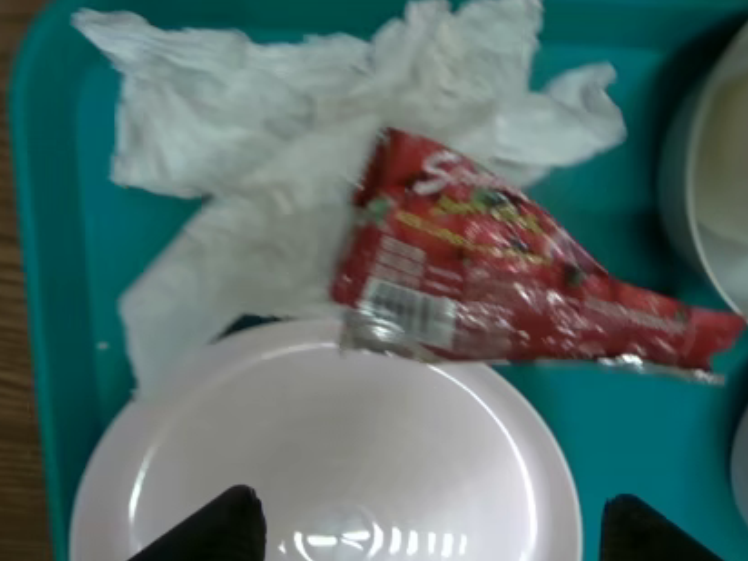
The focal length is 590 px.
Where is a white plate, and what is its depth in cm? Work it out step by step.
Location: (394, 454)
Edges: (84, 478), (570, 478)
Size in pixels = 570 − 84 = 486 px
Real size ≈ 17.7 cm
Depth = focal length × real size ÷ size in pixels = 590 × 17.7 ÷ 486 = 21.5 cm
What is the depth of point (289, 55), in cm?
19.8
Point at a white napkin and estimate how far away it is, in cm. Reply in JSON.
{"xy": [249, 118], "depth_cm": 19.3}
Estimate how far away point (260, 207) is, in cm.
18.0
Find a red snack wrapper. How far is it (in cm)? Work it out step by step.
Location: (467, 282)
Edges: (353, 233), (741, 328)
Size in pixels = √((741 − 353)² + (328 − 233)²) = 399 px
Real size ≈ 12.8 cm
Depth = focal length × real size ÷ size in pixels = 590 × 12.8 ÷ 399 = 18.9 cm
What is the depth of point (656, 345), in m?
0.196
